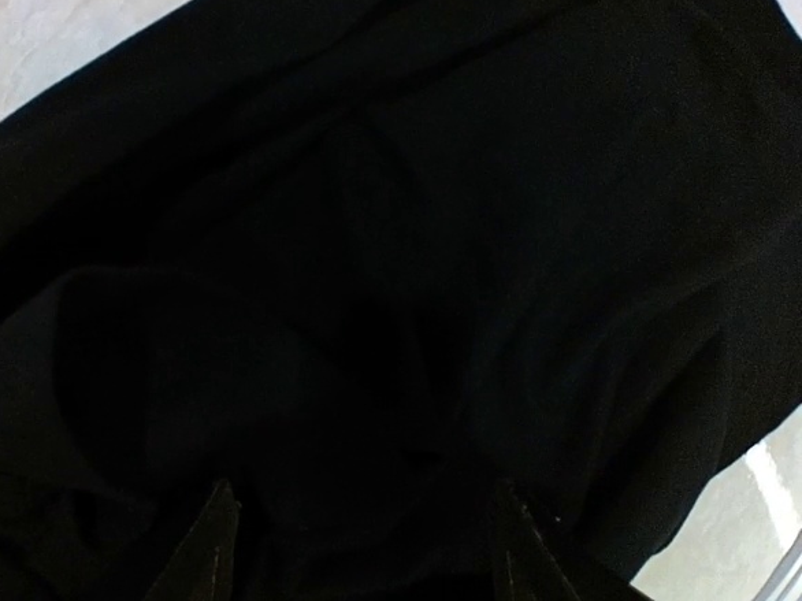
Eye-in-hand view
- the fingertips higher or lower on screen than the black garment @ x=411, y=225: Lower.
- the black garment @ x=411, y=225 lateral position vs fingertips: Right by 1.6cm.
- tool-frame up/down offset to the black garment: Up by 3.5cm.
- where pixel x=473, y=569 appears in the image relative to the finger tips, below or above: Below.
